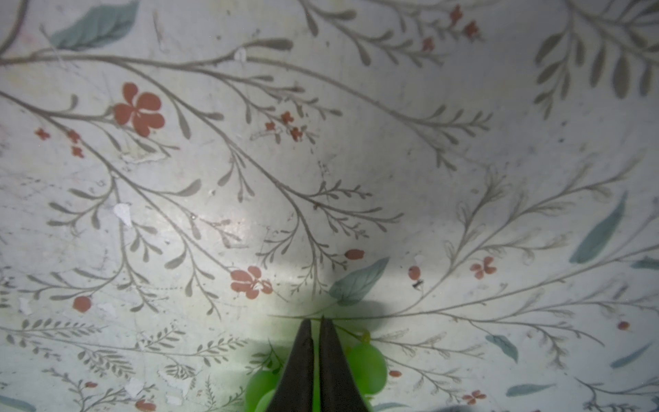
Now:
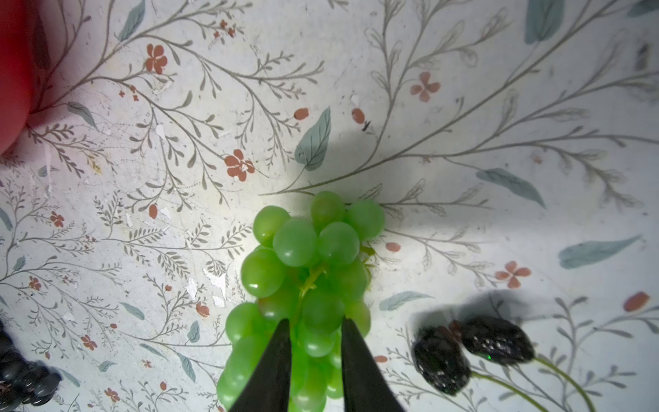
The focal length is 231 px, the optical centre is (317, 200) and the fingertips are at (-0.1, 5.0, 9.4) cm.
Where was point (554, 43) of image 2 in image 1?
[584, 268]
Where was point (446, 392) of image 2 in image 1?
out of view
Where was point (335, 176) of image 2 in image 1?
[366, 315]
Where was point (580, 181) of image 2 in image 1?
[545, 352]
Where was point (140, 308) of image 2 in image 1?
[29, 401]
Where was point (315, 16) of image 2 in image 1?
[415, 166]
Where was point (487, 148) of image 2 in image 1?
[503, 322]
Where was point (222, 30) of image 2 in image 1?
[282, 124]
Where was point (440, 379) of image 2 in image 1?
out of view
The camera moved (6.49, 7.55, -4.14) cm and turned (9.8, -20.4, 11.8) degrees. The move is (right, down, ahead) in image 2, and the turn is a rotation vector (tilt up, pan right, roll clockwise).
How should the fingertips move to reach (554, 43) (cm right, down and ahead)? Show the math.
Match in image 1: (584, 268)
Lens distortion: small
Corrected for the turn = (584, 268) rotated by (-9.8, 20.4, -11.8) degrees = (1016, 271)
Disparity in x = 1016 - 554 = 462 px
Pixels from centre = 1016 - 317 = 699 px
Depth = (focal length * move right - pixels from centre * move ahead) / disparity = (231 * 6.49 - 699 * (-4.14)) / 462 = (1499.19 - (-2893.86)) / 462 = 4393.05 / 462 = 9.5 cm
Right of the camera: about 9.8 cm
Down from the camera: about -6.1 cm
From the fingertips = (right, down, depth) - fingertips = (9.8, -6.1, 9.5) - (-0.1, 5.0, 9.4) = (9.9, -11.1, 0.1) cm
Between the fingers? no
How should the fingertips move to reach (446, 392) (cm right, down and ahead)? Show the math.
Match in image 1: out of view, so can't triangulate
Depth: about 12.6 cm
Right of the camera: about 7.1 cm
Down from the camera: about 9.8 cm
From the fingertips = (right, down, depth) - fingertips = (7.1, 9.8, 12.6) - (-0.1, 5.0, 9.4) = (7.2, 4.8, 3.2) cm
Between the fingers? no
